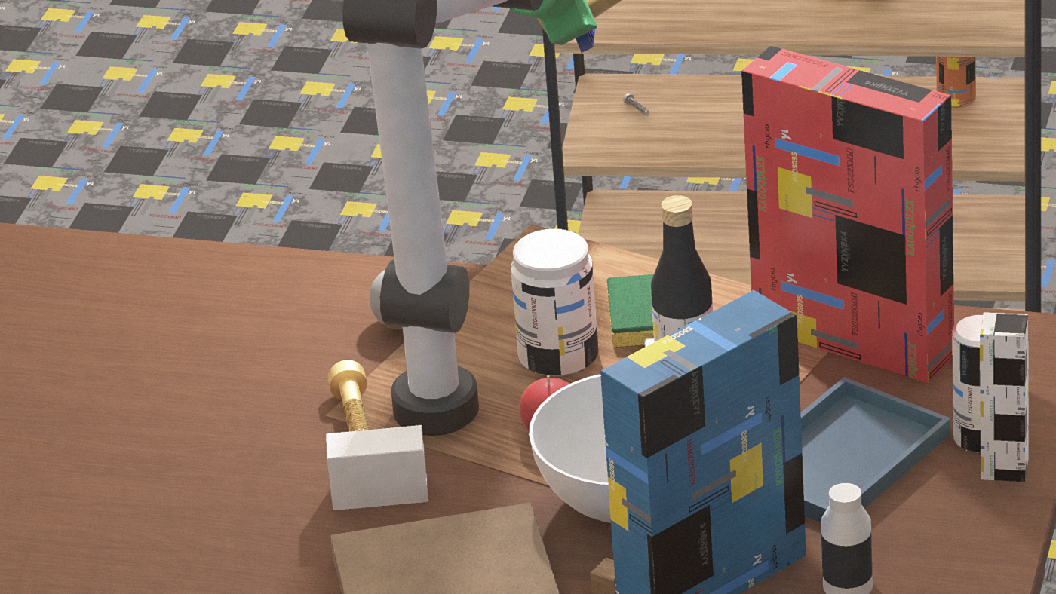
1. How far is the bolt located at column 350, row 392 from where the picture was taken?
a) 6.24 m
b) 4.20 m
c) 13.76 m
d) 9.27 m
b
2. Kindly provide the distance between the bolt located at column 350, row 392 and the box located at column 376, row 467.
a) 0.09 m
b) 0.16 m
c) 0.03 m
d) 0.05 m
b
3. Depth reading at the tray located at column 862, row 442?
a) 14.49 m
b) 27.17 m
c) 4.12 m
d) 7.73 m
c
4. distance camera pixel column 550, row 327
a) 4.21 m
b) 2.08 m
a
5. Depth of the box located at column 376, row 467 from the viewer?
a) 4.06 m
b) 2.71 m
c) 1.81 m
a
